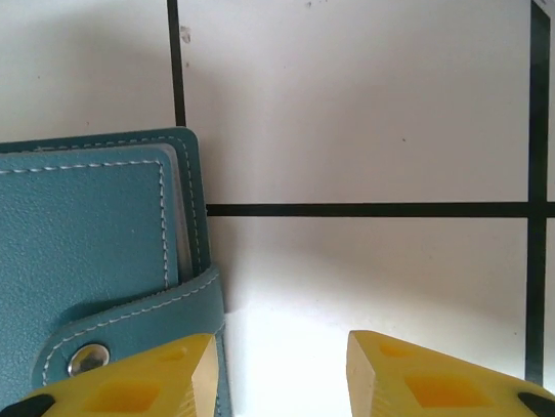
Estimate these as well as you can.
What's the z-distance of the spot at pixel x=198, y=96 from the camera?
12.7 centimetres.

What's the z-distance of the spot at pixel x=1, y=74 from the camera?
15.8 centimetres.

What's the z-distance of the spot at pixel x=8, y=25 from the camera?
15.3 centimetres.

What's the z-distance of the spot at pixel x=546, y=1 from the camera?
9.1 centimetres.

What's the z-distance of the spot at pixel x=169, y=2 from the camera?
12.6 centimetres.

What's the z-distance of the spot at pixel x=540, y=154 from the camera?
9.6 centimetres.

